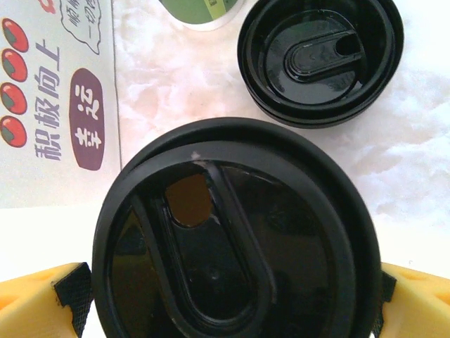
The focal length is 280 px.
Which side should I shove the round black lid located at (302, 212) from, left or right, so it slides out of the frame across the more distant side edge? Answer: right
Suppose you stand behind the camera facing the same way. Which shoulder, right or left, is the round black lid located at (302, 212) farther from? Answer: left
